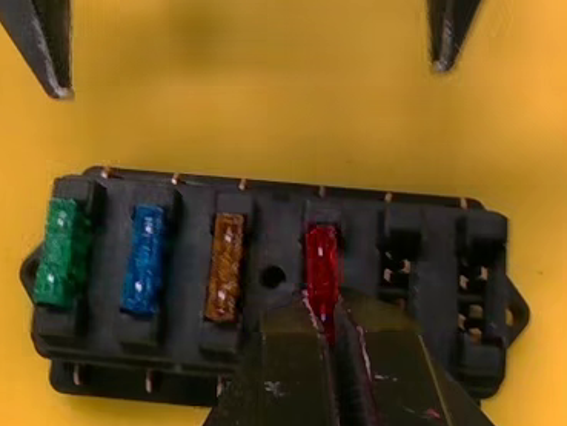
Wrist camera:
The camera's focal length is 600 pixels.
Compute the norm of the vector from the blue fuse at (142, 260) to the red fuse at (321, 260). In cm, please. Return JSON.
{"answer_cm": 3.5}
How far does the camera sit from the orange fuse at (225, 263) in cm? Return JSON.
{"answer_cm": 11.7}
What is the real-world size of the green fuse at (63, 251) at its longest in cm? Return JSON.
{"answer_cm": 2.2}
